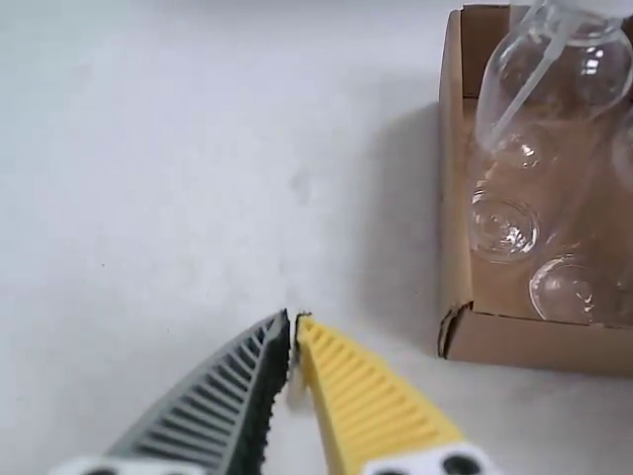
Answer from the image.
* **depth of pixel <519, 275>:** 0.19 meters
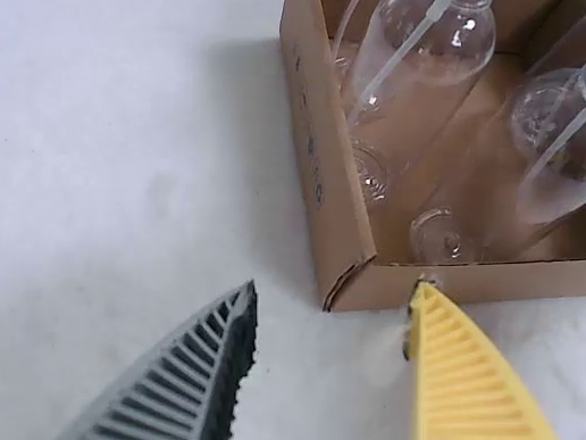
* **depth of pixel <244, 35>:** 0.28 meters
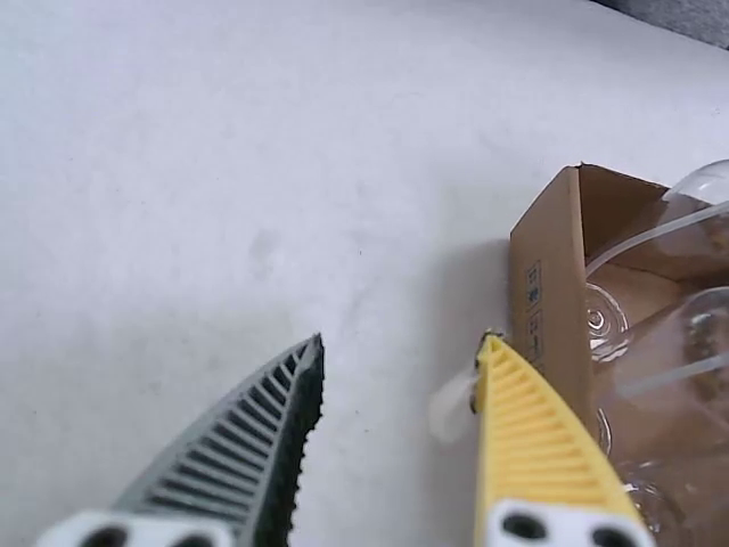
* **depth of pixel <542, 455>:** 0.10 meters
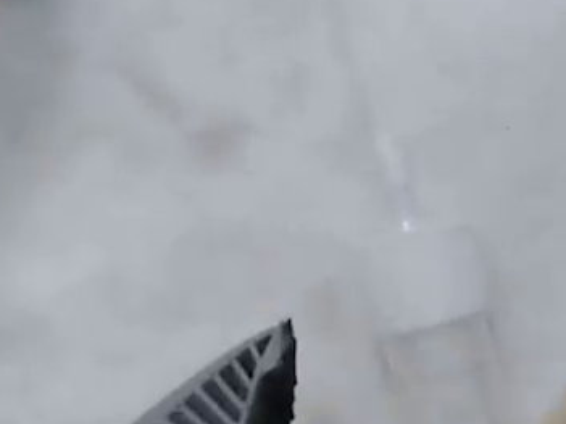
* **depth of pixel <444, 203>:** 0.16 meters
